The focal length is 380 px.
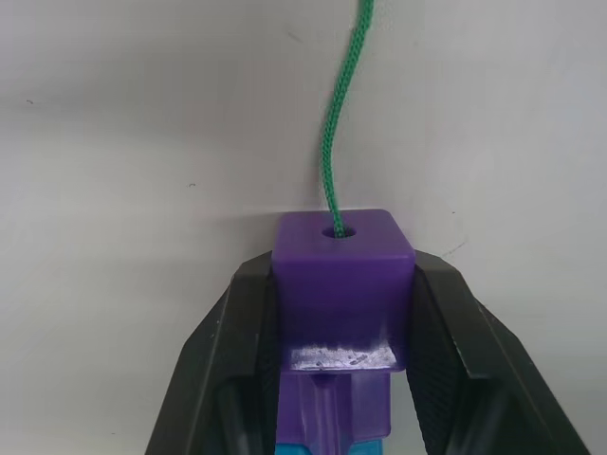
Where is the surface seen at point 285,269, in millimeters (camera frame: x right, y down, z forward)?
(-4, 9, 75)

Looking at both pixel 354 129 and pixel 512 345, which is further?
pixel 354 129

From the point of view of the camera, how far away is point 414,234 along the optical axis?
9.7 cm

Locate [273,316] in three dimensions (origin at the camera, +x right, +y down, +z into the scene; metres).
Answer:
(-0.006, 0.018, 0.075)

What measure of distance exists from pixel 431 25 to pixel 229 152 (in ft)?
0.17

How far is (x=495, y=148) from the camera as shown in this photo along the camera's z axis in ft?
0.29

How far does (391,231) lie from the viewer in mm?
83

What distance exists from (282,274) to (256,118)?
0.04 m

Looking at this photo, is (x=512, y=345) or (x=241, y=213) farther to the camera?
(x=241, y=213)

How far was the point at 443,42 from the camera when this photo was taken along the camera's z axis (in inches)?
3.09

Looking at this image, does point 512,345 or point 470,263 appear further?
point 470,263

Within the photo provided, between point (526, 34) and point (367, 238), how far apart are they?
55 millimetres

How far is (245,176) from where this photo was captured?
9.3 centimetres

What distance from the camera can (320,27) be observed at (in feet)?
0.25

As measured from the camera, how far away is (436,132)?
87 mm

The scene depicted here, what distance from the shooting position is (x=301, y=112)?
0.09m

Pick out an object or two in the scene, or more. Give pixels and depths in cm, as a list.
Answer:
- end purple block (343, 248): 7.8 cm
